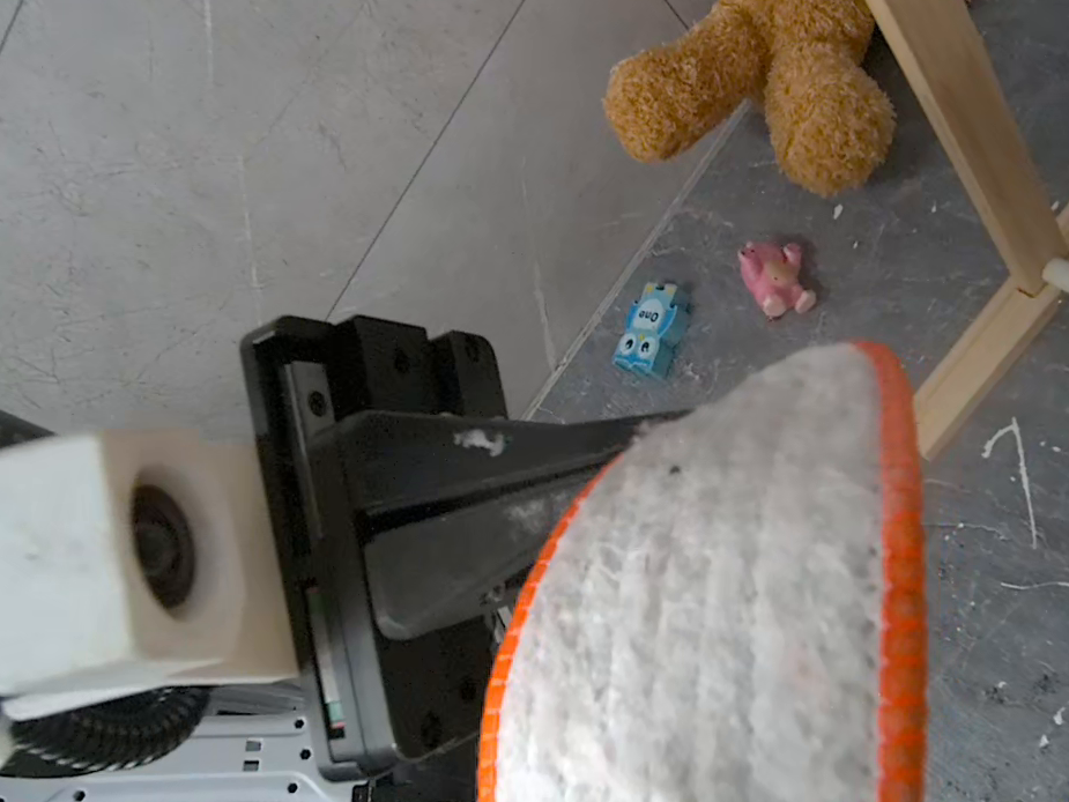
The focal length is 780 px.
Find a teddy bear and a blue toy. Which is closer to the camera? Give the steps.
Teddy bear: pixel (780, 38), depth ≈ 53.7 cm
Blue toy: pixel (650, 342), depth ≈ 61.8 cm
Compare the depths: 53.7 < 61.8
Answer: teddy bear
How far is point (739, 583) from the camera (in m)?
0.09
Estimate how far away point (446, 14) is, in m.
0.57
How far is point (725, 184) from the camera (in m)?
0.64
